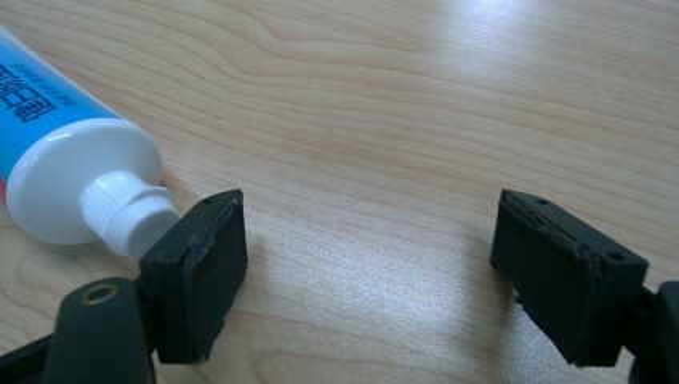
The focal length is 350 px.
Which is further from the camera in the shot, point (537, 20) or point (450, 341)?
point (537, 20)

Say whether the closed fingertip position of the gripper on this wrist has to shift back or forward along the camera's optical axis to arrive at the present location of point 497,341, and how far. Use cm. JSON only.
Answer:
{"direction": "back", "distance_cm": 1.8}

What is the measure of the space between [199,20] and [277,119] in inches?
2.92

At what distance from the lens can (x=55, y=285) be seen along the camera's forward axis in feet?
0.334

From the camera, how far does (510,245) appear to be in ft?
0.271

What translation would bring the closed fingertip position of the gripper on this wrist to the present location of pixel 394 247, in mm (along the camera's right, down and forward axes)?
(8, 11, -5)

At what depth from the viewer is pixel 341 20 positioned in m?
0.162

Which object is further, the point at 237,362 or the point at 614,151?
the point at 614,151

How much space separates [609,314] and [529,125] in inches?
3.42

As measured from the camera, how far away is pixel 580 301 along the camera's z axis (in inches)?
2.46

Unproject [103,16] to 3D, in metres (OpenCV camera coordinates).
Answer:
(-0.112, -0.083, 0.165)

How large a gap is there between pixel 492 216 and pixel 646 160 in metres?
0.063

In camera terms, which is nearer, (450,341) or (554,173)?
(450,341)

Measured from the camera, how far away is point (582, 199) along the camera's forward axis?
0.115 m

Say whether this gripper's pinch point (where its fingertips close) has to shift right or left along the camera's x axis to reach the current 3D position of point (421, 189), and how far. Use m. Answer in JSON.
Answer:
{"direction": "right", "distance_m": 0.019}

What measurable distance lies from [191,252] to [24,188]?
0.049 meters

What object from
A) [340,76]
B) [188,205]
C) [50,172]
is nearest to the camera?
[50,172]

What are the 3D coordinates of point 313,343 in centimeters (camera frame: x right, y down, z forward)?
(-0.7, 4.1, 9.5)

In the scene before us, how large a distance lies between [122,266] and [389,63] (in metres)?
0.124

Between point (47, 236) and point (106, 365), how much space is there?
0.062m

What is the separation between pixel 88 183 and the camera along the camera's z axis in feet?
0.284

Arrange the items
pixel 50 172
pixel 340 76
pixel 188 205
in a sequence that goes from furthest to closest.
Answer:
1. pixel 340 76
2. pixel 188 205
3. pixel 50 172

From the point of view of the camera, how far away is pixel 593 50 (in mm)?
150

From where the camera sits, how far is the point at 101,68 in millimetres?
148

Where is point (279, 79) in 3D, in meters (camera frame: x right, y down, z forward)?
(-0.024, -0.046, 0.143)

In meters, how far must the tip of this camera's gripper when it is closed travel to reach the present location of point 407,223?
0.014

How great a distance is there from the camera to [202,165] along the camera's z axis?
12.3 centimetres
